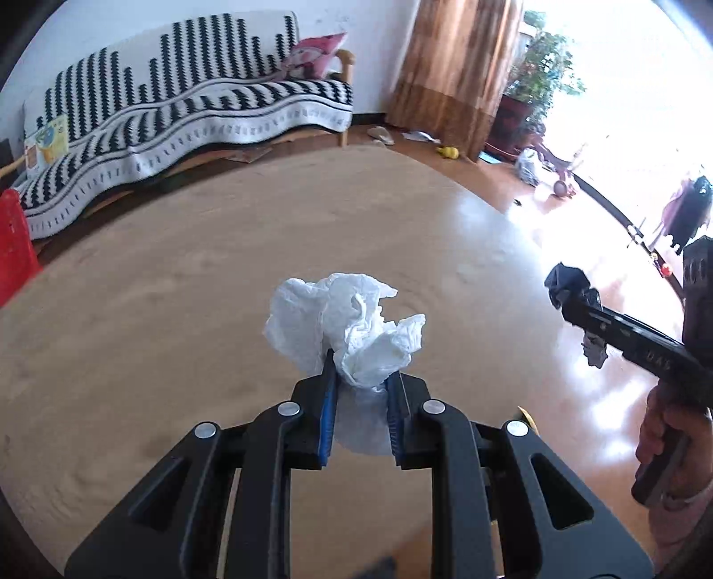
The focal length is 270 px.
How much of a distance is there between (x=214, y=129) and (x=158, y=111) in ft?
0.95

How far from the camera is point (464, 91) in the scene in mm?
1497

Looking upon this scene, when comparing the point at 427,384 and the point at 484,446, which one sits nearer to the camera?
the point at 484,446

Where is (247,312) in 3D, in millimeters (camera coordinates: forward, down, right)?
(246, 23, -105)

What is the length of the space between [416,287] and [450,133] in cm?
202.0

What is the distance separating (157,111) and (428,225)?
1088mm

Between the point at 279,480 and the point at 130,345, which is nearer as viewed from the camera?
the point at 279,480

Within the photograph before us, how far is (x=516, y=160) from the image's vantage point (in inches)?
76.60

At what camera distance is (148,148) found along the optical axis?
0.61 m

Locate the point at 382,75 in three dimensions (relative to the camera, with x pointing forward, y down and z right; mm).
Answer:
(1712, -1719, 202)

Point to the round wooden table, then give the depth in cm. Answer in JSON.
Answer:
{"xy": [178, 290], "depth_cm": 25.0}

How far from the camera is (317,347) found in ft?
0.36

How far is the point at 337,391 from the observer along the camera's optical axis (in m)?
0.10

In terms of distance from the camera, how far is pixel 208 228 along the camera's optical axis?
316 millimetres

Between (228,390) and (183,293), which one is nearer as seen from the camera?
(228,390)

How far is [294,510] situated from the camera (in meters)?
0.14

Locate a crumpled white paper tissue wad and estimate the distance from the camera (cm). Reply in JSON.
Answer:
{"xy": [346, 325], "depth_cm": 10.3}

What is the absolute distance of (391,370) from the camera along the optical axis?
9.6 cm

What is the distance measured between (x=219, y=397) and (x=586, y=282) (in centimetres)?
30.7
